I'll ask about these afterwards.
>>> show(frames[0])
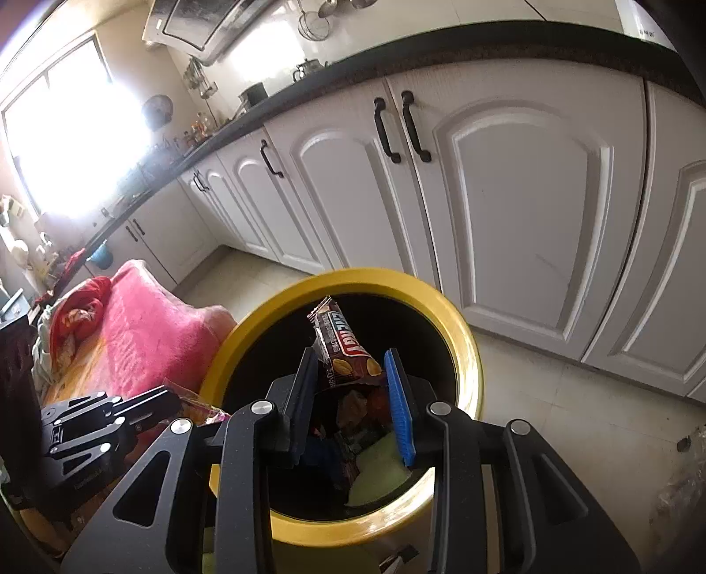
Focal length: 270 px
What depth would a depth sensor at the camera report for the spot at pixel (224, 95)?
about 138.9 centimetres
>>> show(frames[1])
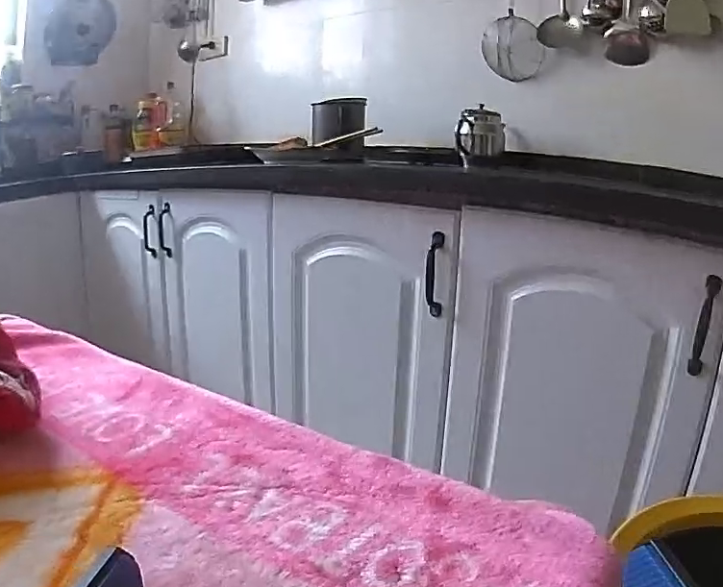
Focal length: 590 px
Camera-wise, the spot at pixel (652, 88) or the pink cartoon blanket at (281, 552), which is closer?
the pink cartoon blanket at (281, 552)
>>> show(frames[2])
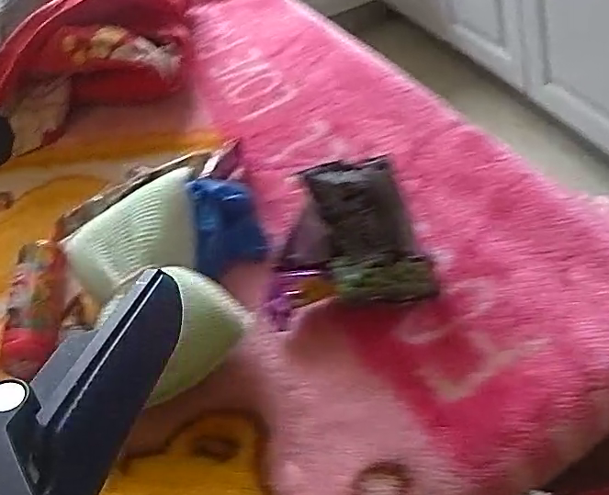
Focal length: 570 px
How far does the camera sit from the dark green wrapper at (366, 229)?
about 25.8 centimetres
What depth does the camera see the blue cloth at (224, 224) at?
about 32.3 centimetres
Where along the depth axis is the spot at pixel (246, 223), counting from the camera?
about 32.5 centimetres
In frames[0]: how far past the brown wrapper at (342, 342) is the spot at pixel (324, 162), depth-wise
about 45.2 centimetres
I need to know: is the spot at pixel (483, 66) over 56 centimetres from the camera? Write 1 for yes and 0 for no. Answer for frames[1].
1
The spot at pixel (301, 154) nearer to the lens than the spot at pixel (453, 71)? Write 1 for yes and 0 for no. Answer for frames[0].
0
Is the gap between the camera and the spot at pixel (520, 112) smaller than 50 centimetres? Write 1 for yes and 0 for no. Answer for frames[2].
0
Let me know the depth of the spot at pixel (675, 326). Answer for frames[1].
about 67.5 centimetres
